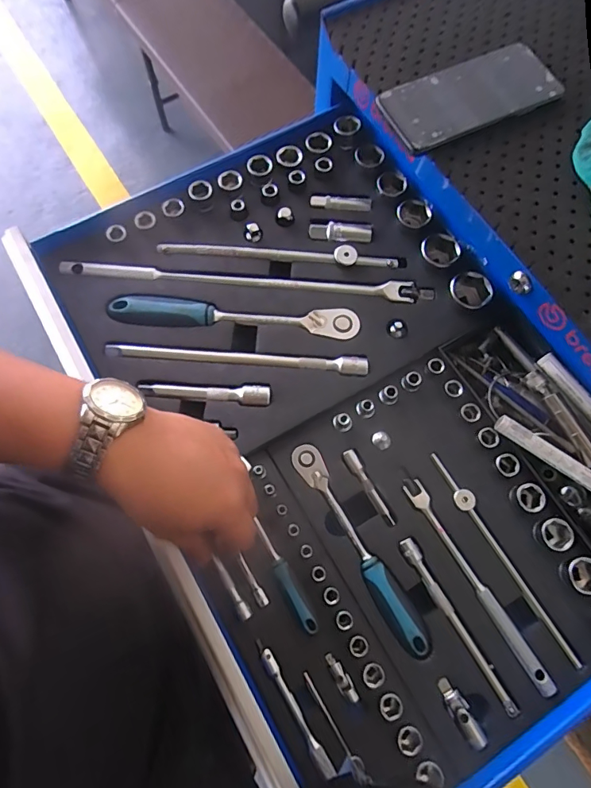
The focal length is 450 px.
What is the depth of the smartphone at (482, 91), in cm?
41.6
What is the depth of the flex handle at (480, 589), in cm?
36.8
